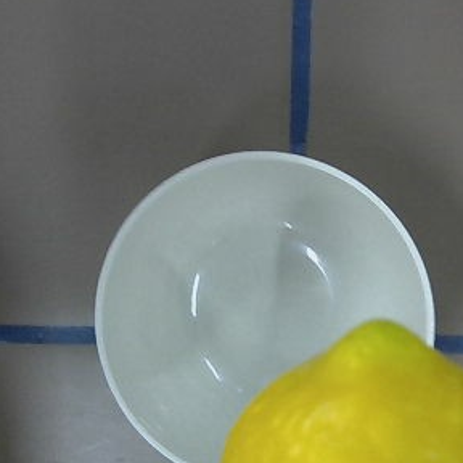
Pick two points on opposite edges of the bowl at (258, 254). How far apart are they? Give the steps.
Physical size ≈ 14.7 cm
Edge pixels: (108, 381), (386, 206)
Apparent size = √((386 - 108)² + (381 - 206)²) = 328 px
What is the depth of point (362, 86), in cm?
38.4
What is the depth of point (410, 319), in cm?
33.9
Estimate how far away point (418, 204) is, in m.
0.391
